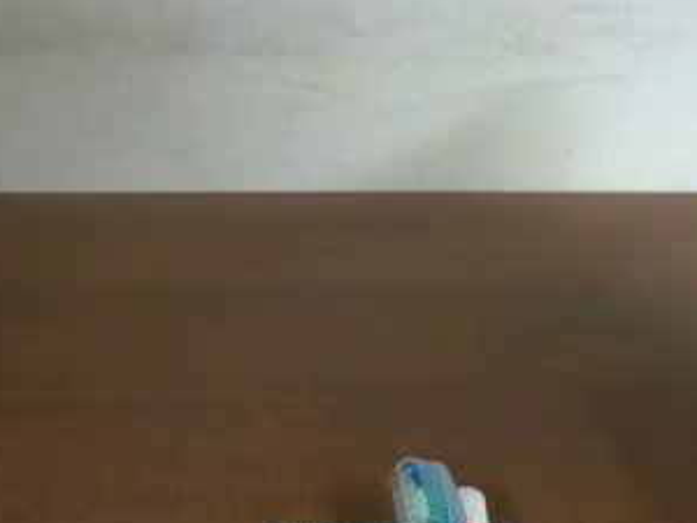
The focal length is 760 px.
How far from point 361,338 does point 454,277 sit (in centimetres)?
9.4

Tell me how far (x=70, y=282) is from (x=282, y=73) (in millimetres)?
227

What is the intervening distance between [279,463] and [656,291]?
27.7 cm

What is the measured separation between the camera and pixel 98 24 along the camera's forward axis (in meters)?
0.584

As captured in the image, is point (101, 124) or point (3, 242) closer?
point (3, 242)

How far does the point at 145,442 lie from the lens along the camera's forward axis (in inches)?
14.39

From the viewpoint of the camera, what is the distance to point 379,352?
0.431m

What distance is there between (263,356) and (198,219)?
0.200m

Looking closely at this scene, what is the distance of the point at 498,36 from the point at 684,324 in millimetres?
258

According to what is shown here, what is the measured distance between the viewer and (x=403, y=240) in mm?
555

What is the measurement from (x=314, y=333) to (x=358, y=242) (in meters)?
0.121

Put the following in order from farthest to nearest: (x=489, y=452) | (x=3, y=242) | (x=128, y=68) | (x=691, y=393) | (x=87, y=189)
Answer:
1. (x=87, y=189)
2. (x=128, y=68)
3. (x=3, y=242)
4. (x=691, y=393)
5. (x=489, y=452)

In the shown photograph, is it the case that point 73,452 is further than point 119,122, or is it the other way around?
point 119,122

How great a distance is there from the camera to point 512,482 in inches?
13.26

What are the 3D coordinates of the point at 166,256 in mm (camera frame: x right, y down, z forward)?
(-129, -3, 539)

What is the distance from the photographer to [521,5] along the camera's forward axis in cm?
56.3

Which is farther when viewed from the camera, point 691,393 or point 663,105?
point 663,105

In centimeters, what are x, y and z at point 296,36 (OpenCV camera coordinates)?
(-4.0, -17.1, 58.2)

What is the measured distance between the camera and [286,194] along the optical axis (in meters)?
0.634

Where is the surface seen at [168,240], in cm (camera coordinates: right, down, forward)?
(-13.3, -1.5, 56.2)

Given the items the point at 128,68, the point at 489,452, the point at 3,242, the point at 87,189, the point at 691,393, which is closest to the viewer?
the point at 489,452

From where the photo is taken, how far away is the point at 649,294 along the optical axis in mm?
481

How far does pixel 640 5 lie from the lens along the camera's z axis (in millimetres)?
559
